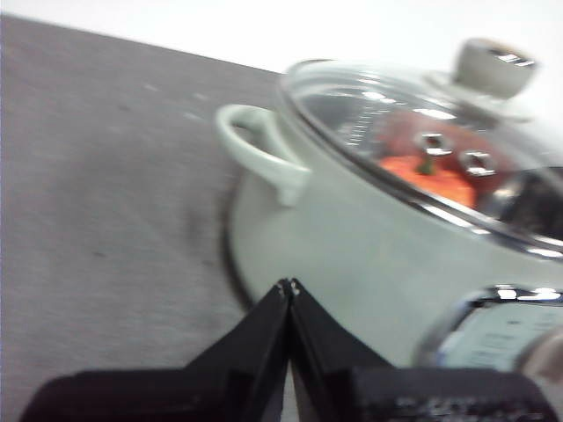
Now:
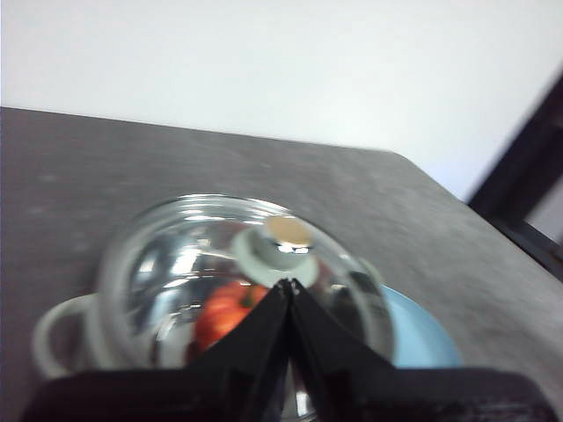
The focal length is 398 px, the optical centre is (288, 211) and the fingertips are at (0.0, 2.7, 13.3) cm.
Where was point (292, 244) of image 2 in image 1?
[513, 56]
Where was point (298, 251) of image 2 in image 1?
[522, 64]
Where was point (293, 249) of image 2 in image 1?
[516, 61]
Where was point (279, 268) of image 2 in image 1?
[493, 92]
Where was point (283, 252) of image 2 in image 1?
[505, 62]
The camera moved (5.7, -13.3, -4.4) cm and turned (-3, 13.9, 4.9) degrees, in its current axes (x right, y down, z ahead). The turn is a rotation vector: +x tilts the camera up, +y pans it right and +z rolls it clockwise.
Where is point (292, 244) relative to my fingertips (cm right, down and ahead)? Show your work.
Same point in image 1: (513, 56)
Lens distortion: small
Without the rotation = (513, 56) rotated by (3, -13.9, -4.9) degrees = (389, 34)
Parallax in y = 34 - 244 = -210 px
Pixels from centre = 34 - 211 = -177 px
Depth = (focal length * move down - pixels from centre * move ahead) / parallax = (398 * (-13.3) - (-177) * (-4.4)) / (-210) = (-5293.4 - 778.8) / (-210) = -6072.2 / (-210) = 28.9 cm
Right of the camera = (x - centre x) * depth / focal length = (292 - 288) * 28.9 / 398 = 0.3 cm
Down from the camera = (y - centre y) * depth / focal length = (244 - 211) * 28.9 / 398 = 2.4 cm
Offset = (right, down, depth) - fingertips = (0.3, 2.4, 28.9) - (0.0, 2.7, 13.3) = (0.3, -0.3, 15.6) cm
Between the fingers? no
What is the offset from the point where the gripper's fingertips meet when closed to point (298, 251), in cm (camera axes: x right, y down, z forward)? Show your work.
Same point in image 1: (522, 64)
Lens distortion: small
Without the rotation = (522, 64) rotated by (3, -13.9, -4.9) degrees = (397, 42)
Parallax in y = 42 - 251 = -209 px
Pixels from centre = 42 - 211 = -169 px
Depth = (focal length * move down - pixels from centre * move ahead) / parallax = (398 * (-13.3) - (-169) * (-4.4)) / (-209) = (-5293.4 - 743.6) / (-209) = -6037 / (-209) = 28.9 cm
Right of the camera = (x - centre x) * depth / focal length = (298 - 288) * 28.9 / 398 = 0.7 cm
Down from the camera = (y - centre y) * depth / focal length = (251 - 211) * 28.9 / 398 = 2.9 cm
Offset = (right, down, depth) - fingertips = (0.7, 2.9, 28.9) - (0.0, 2.7, 13.3) = (0.7, 0.2, 15.6) cm
Between the fingers? no
